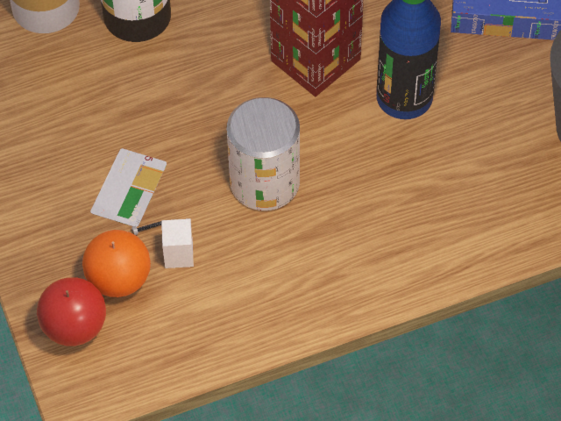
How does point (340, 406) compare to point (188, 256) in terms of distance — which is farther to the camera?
point (340, 406)

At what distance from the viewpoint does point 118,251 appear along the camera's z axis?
188.0 cm

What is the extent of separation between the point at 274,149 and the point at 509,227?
0.882 feet

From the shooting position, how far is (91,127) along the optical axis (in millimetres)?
2033

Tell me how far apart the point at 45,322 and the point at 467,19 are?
0.583 metres

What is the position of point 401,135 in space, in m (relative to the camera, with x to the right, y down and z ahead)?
(0.130, -0.081, 2.024)

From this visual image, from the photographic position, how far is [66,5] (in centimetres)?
207.6

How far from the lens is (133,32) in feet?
6.815

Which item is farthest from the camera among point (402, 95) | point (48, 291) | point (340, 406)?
point (340, 406)

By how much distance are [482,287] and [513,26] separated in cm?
32.1

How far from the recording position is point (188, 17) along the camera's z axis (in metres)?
2.109

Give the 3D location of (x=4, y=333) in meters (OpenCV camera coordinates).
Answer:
(-0.412, 0.184, 2.816)

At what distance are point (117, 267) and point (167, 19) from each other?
0.350 metres

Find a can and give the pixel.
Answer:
(264, 153)

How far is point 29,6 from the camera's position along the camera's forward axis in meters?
2.060

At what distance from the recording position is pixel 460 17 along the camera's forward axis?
206.9cm

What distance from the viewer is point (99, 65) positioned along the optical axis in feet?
6.811

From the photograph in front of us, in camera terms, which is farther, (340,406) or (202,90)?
(340,406)
